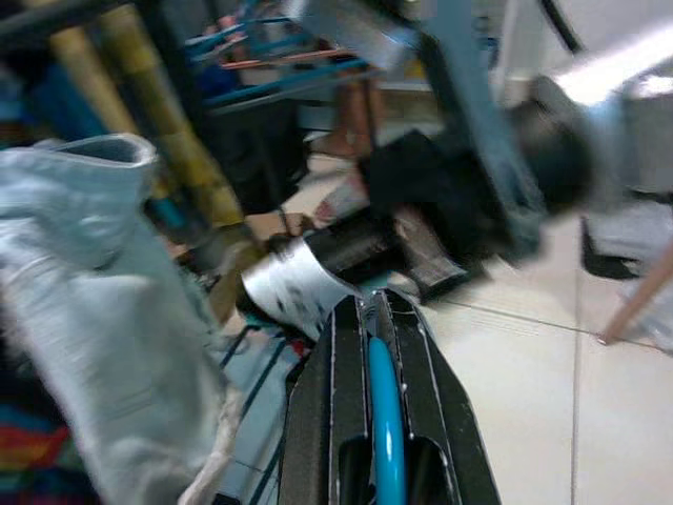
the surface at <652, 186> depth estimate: 16 cm
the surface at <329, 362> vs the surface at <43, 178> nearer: the surface at <329, 362>
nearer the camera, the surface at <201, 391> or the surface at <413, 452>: the surface at <413, 452>
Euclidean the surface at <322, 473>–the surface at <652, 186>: 16 cm
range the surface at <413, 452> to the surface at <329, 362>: 2 cm
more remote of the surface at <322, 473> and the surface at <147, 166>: the surface at <147, 166>
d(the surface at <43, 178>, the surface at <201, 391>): 21 cm
